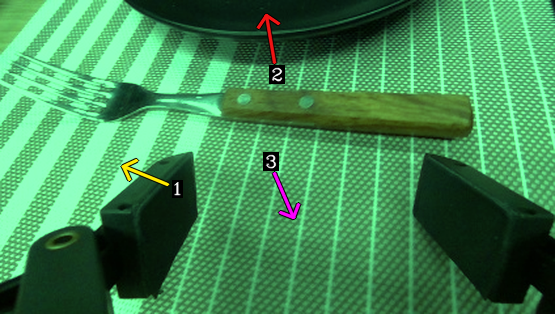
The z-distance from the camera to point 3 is 0.107 metres.
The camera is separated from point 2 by 0.139 metres.
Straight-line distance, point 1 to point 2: 0.098 metres.
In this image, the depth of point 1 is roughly 0.127 metres.
